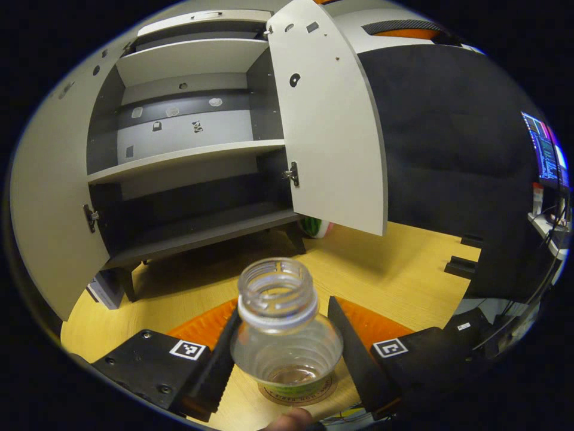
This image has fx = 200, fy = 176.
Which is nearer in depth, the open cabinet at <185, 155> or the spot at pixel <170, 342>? the spot at pixel <170, 342>
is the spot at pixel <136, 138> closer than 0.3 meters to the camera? no
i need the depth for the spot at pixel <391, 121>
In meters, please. 0.778 meters
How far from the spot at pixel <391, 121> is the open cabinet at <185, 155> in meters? 0.971 meters
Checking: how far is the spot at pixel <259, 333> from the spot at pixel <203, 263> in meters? 0.460 meters
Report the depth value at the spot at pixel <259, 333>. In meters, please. 0.088 meters
